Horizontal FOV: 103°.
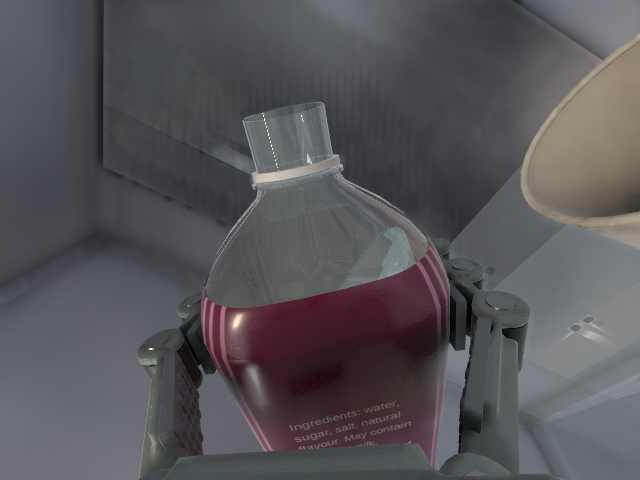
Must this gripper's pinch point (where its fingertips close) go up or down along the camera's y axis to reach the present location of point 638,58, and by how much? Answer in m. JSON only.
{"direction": "up", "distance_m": 0.080}

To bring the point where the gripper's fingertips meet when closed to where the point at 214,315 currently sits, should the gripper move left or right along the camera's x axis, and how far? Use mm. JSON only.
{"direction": "left", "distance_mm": 34}

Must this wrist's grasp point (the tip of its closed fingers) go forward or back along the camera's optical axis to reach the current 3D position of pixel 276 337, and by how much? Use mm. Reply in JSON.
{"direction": "back", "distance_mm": 80}

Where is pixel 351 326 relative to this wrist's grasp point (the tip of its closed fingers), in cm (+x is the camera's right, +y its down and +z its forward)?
(0.5, 0.9, -7.9)

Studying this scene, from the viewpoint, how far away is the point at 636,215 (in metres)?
0.07

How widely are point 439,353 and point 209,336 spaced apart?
0.07 meters

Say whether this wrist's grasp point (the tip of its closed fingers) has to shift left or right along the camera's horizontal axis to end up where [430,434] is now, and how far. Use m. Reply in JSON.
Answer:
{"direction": "right", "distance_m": 0.038}

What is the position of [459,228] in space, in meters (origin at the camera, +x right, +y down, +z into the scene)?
(0.151, -0.012, 0.276)

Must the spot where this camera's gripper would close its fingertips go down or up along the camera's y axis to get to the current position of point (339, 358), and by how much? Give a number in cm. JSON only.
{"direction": "down", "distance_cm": 1.9}

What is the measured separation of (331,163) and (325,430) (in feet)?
0.29

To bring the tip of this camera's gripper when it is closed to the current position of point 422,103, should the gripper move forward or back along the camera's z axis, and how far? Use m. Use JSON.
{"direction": "forward", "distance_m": 0.074}

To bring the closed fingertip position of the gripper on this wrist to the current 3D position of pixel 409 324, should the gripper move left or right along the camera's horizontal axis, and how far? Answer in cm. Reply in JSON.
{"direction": "right", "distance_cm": 2.1}

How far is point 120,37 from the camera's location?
0.735ft

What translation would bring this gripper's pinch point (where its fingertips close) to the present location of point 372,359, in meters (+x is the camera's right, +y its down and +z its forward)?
(0.011, 0.020, -0.075)

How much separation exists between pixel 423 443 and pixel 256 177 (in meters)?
0.12

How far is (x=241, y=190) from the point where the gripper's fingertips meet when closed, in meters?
0.18

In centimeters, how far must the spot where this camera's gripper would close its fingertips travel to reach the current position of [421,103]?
17.4

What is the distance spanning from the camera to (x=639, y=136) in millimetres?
106

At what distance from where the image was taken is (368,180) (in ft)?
0.86

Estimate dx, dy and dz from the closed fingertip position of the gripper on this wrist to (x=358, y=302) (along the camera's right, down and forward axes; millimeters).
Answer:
(7, 2, -80)
